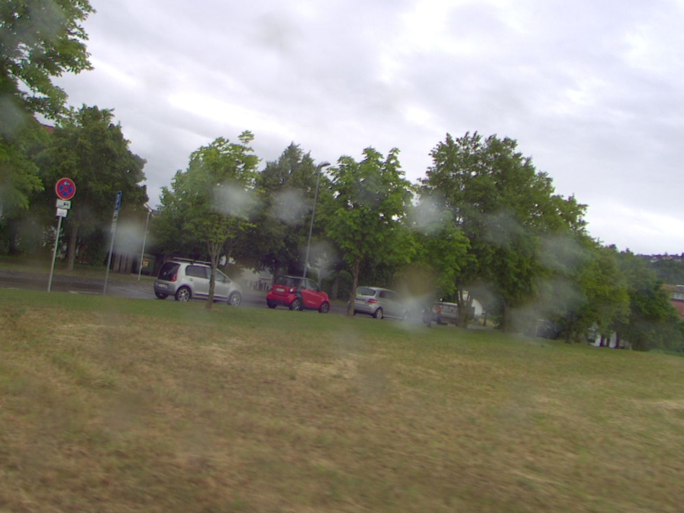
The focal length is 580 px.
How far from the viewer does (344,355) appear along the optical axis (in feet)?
37.6

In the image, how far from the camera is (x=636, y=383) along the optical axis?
15341 mm

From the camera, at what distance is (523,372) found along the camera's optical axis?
14.1 m

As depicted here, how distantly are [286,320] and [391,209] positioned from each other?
7.59 m

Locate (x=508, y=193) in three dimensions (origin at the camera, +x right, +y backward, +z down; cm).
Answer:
(813, -3019, -302)

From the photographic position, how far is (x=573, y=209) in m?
36.0

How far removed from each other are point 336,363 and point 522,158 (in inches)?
1114

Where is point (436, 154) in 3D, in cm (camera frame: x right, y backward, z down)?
(503, -3240, -533)

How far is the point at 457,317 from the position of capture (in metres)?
36.4

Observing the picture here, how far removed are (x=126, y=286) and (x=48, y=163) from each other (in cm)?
631

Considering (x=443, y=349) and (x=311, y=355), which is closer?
(x=311, y=355)

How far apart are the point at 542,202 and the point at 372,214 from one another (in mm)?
14688

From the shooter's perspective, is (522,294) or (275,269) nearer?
(522,294)

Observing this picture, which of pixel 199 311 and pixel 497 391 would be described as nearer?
pixel 497 391

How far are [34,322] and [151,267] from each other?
2740cm

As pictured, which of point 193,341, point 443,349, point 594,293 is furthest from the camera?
point 594,293

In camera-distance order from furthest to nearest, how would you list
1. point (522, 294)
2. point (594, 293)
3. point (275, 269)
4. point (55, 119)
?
point (275, 269)
point (594, 293)
point (522, 294)
point (55, 119)

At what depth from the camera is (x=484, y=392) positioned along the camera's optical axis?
9.98 meters

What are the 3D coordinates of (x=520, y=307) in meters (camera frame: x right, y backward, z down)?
(10.36, -36.03, 2.86)

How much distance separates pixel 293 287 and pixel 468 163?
13322mm

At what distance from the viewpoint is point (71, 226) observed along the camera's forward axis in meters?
29.6

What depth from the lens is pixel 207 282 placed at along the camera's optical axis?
21471mm

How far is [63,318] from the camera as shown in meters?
9.68
